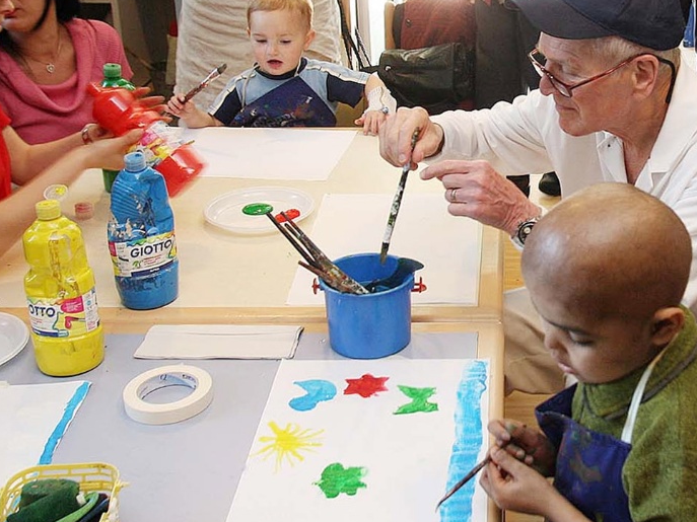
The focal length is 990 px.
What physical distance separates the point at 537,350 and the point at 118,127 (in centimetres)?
91

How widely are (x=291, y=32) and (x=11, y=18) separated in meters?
0.69

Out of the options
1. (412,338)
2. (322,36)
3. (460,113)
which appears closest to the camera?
(412,338)

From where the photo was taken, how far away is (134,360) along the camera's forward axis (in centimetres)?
140

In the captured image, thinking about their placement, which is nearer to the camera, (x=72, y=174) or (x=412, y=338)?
(x=412, y=338)

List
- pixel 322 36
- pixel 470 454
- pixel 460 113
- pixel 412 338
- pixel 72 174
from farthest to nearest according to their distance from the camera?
1. pixel 322 36
2. pixel 460 113
3. pixel 72 174
4. pixel 412 338
5. pixel 470 454

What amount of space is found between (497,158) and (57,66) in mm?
1188

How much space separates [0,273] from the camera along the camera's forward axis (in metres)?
1.69

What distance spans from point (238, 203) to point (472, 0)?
2.03 m

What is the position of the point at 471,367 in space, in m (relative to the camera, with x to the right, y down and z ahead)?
(0.17, 0.14, 1.33)

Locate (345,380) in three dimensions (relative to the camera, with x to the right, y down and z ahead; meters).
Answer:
(0.00, 0.16, 1.32)

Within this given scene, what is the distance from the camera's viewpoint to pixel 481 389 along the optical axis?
1280mm

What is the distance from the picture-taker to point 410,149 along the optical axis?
188 centimetres

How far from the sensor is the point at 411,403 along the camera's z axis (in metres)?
1.25

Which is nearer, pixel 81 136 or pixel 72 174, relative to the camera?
pixel 72 174

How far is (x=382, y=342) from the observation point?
1355mm

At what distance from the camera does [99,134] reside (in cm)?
201

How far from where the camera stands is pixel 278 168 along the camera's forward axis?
2.14 m

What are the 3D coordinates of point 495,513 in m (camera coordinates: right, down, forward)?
(0.16, 0.27, 1.06)

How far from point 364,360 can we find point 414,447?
0.22 metres

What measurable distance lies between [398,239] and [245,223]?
30cm

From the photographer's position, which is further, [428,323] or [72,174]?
[72,174]

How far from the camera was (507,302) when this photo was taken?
6.27 ft
